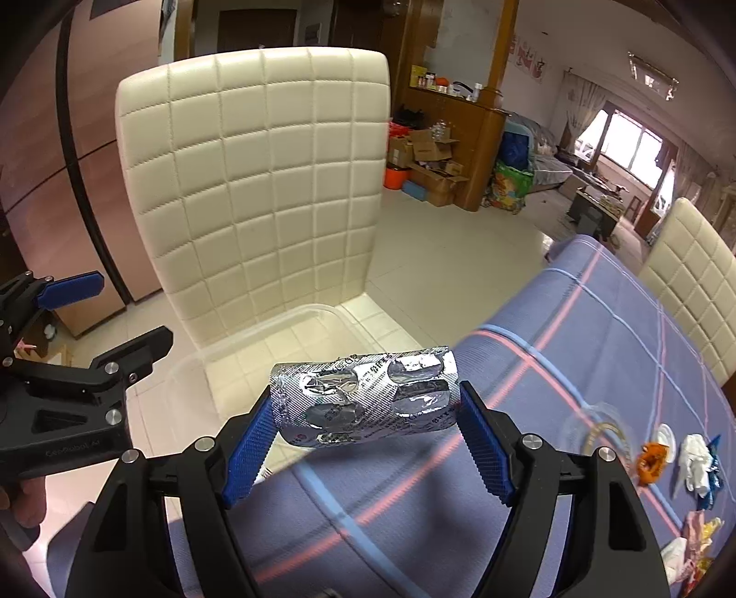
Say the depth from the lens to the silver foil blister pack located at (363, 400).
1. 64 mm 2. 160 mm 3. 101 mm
3

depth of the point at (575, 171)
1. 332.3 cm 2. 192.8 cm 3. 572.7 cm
1

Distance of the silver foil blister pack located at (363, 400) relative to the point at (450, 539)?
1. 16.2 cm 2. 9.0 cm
2

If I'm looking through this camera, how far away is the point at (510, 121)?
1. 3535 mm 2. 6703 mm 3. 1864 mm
3

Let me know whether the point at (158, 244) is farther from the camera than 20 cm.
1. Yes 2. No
1

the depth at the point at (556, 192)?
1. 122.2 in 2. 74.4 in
1

